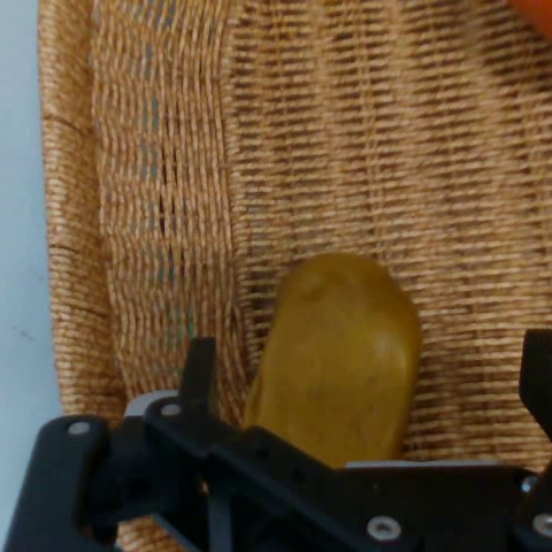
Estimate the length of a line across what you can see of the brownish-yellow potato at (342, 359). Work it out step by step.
Physical size ~ 4.9 cm
Edge pixels: (266, 338), (416, 380)
Size in pixels = sqrt((416 - 266)**2 + (380 - 338)**2) = 156 px
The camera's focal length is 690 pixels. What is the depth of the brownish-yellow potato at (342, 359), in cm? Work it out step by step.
Depth = focal length * physical size / size in pixels = 690 * 4.9 / 156 = 21.7 cm
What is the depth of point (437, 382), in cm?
25.4
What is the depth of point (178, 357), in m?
0.258
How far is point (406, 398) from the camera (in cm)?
21.0
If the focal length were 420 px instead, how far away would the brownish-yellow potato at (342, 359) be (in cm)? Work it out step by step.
Depth = focal length * physical size / size in pixels = 420 * 4.9 / 156 = 13.2 cm
